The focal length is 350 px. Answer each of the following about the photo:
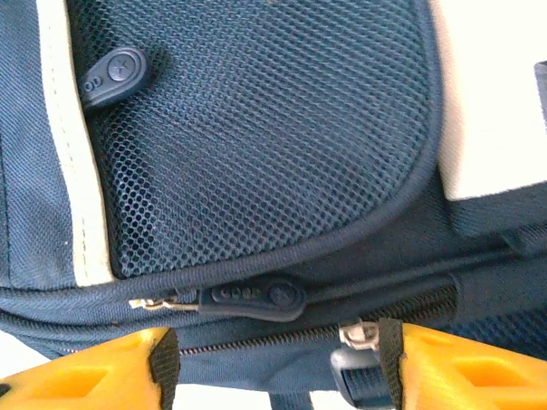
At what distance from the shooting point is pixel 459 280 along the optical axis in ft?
0.335

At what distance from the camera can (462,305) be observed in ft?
0.338

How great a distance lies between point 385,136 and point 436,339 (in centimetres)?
5.1

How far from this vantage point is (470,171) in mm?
93

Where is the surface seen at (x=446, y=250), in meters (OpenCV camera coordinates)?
(0.050, 0.013, 0.101)

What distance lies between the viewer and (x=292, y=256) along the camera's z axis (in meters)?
0.092

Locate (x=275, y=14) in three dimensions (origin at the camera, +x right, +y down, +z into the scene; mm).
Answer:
(1, -56, 103)

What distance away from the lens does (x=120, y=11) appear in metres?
0.113

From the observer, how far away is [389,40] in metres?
0.095

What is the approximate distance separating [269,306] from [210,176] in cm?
4.0

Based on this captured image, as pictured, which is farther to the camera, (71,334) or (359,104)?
(71,334)

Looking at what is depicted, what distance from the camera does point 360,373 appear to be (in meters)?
0.112

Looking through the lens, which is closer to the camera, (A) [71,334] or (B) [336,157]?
(B) [336,157]

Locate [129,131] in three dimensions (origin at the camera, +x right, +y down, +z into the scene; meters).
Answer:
(-0.044, -0.022, 0.107)

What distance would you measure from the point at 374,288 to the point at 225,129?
0.064m

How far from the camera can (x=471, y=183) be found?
0.307 ft

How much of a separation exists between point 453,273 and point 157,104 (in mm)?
102

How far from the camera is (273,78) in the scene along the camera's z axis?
10.0 cm

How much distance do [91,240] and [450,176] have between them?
101 mm

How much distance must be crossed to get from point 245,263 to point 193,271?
0.014m
